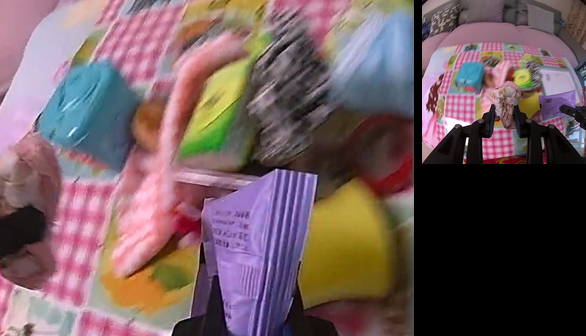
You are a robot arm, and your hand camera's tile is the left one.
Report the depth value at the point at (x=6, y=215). The point at (x=6, y=215) lies at roughly 6.8 in from the camera.
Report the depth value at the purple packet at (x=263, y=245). The purple packet at (x=263, y=245) lies at roughly 3.4 in from the camera.
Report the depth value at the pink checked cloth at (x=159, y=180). The pink checked cloth at (x=159, y=180) lies at roughly 11.8 in from the camera.
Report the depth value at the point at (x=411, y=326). The point at (x=411, y=326) lies at roughly 8.0 in from the camera.
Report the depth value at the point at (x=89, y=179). The point at (x=89, y=179) lies at roughly 15.9 in from the camera.
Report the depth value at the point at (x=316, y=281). The point at (x=316, y=281) lies at roughly 8.6 in from the camera.
